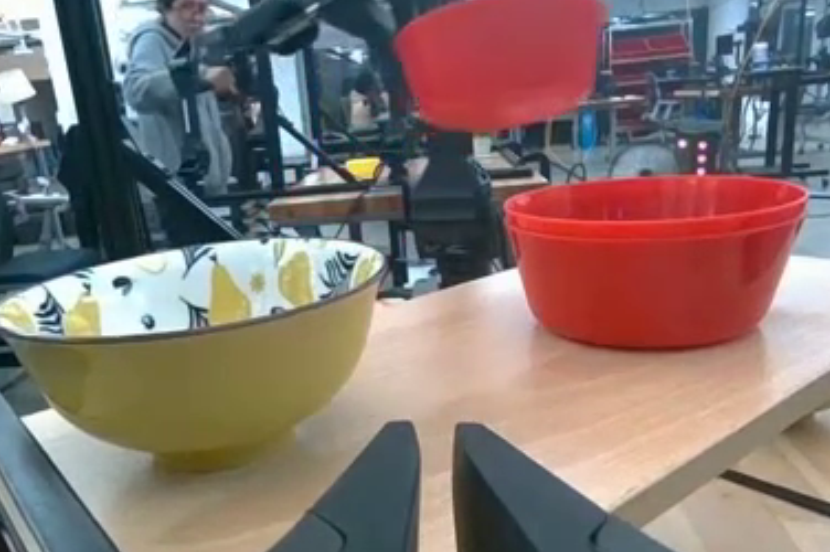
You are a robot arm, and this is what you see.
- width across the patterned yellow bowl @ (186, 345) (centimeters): 9.0
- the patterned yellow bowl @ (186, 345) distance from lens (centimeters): 17.0
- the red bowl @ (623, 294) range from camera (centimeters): 27.1
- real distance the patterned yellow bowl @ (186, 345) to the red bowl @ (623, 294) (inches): 6.8
